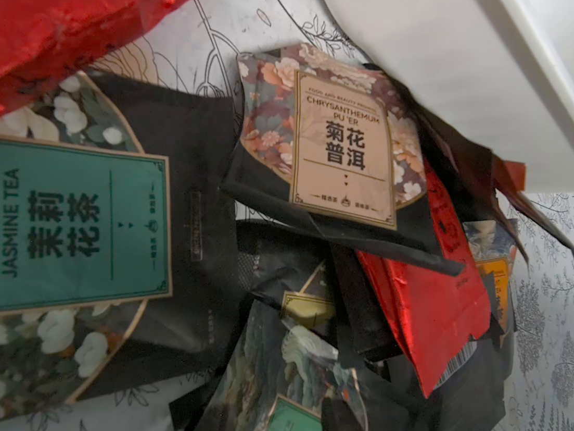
(1) If the robot's leftward approach in the camera view was meant to end in line with the teal sachet at 49,226, which error did it make, stopped short or overshot?
Solution: stopped short
(2) Which way, right or left in the image, would the teal sachet at 49,226 be shoved if the floral sachet at 343,146 were pushed straight into it?
Solution: left
